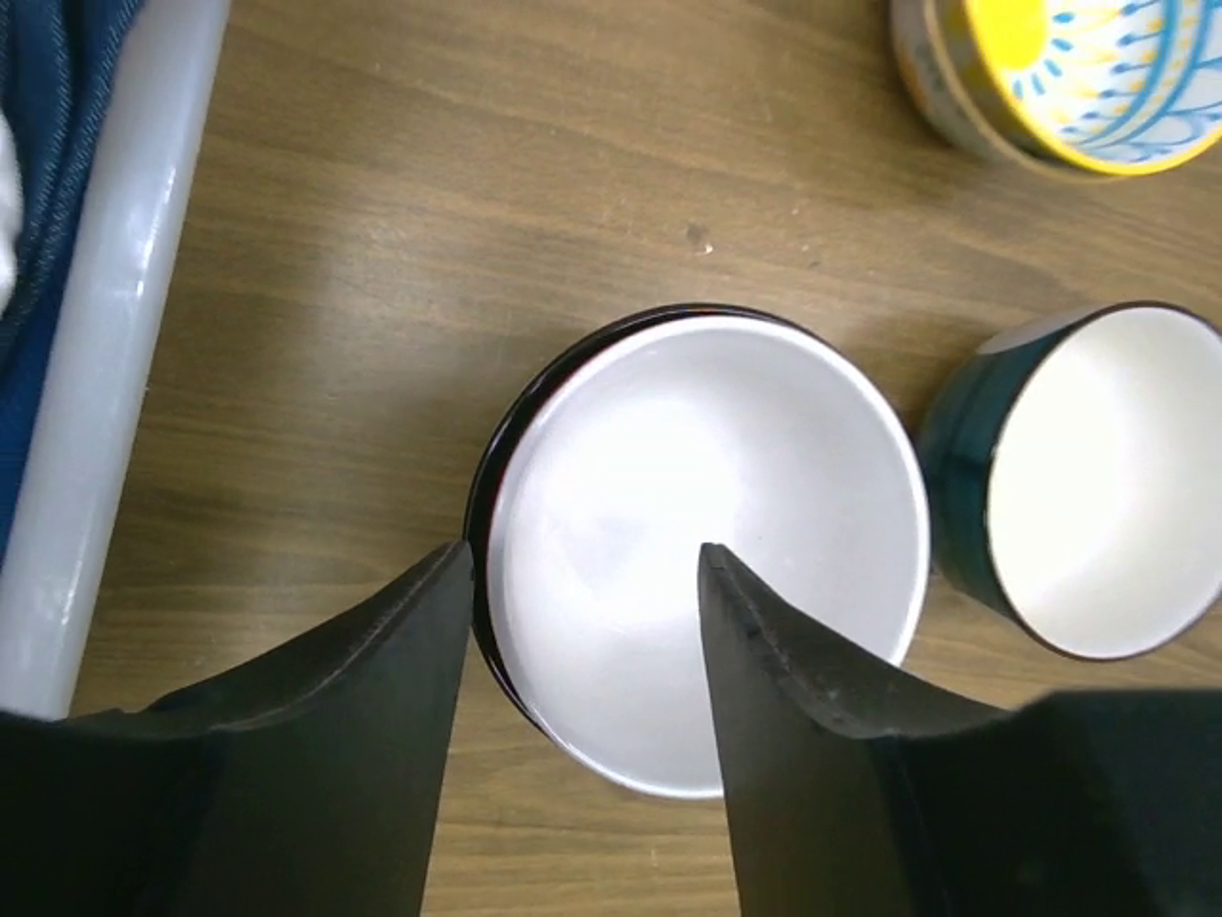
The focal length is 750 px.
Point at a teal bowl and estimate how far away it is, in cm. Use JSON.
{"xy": [1072, 447], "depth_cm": 27.2}
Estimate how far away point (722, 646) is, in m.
0.12
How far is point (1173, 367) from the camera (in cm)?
24.5
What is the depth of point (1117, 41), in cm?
25.1
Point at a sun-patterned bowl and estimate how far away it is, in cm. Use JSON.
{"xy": [1104, 86], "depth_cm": 25.1}
